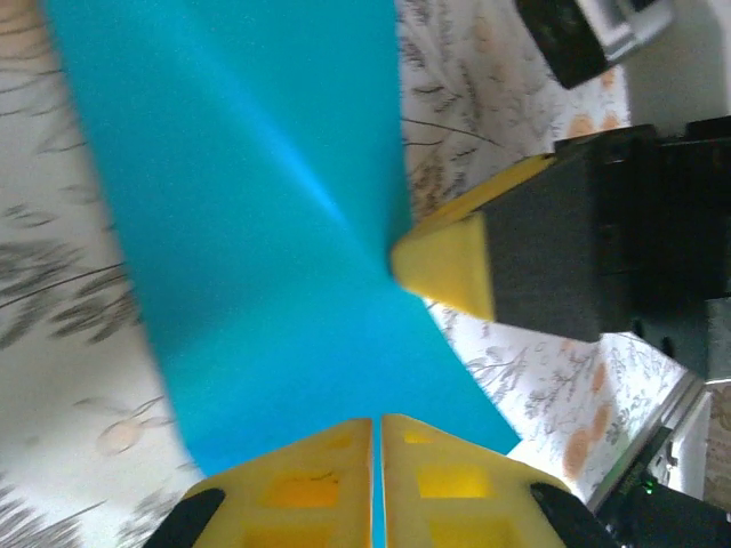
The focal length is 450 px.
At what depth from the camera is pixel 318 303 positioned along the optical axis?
0.142 metres

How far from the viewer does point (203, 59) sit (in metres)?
0.110

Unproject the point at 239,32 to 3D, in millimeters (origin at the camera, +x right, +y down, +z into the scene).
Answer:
(-34, -63, 115)

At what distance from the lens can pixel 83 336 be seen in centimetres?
10.0

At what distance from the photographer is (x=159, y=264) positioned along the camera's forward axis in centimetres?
10.9

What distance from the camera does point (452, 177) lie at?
0.180 m

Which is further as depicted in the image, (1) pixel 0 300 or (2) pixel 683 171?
(2) pixel 683 171

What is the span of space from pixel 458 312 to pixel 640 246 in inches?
3.02

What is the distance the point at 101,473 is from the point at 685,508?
0.417m

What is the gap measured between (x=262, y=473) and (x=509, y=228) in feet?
0.316

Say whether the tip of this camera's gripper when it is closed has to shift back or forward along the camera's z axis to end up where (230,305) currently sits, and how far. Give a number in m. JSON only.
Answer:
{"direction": "forward", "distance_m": 0.029}

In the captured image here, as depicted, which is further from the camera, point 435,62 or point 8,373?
point 435,62

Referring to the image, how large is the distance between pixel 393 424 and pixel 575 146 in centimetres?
10.4

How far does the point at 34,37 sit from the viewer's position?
0.290ft

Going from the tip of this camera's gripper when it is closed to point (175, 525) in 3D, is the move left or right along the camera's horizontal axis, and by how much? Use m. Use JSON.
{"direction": "left", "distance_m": 0.026}

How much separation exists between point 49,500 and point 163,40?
0.109 metres

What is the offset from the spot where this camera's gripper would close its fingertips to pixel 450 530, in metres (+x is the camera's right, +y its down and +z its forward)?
(0.009, 0.000, -0.035)

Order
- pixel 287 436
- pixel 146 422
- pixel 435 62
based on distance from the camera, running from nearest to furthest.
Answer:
pixel 146 422 < pixel 287 436 < pixel 435 62

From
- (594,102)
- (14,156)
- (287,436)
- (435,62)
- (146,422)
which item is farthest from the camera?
(594,102)

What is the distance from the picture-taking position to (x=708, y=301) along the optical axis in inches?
4.38

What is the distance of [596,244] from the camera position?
0.440 ft

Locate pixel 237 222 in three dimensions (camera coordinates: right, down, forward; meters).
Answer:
(-0.036, -0.014, 0.121)

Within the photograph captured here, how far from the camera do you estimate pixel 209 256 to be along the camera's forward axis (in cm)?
11.7

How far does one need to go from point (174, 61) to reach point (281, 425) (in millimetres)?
105

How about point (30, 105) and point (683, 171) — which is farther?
point (683, 171)

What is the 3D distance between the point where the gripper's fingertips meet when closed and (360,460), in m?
0.024

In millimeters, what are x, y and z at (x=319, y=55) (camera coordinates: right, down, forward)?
(-15, -65, 132)
